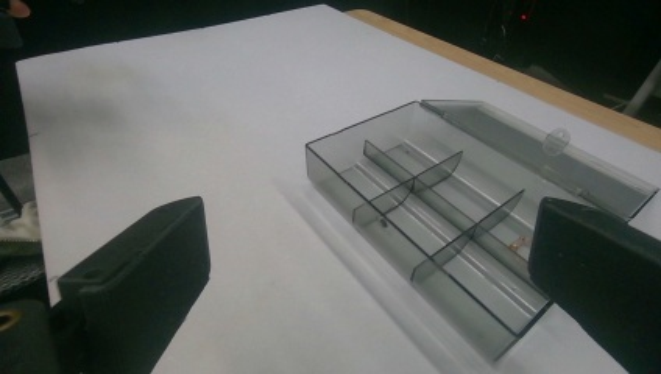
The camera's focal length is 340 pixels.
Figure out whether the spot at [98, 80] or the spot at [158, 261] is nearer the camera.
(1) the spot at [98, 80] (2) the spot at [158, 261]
2
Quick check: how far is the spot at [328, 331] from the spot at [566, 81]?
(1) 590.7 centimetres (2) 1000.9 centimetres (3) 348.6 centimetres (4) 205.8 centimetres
4
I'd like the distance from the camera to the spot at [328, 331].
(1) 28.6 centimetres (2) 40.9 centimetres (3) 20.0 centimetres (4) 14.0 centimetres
3
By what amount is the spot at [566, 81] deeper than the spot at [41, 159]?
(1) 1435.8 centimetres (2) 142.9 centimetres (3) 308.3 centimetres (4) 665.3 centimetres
2
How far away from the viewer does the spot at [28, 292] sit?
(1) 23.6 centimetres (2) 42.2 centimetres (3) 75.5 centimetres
1
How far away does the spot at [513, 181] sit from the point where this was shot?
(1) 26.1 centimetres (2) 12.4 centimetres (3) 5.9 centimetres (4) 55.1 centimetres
1
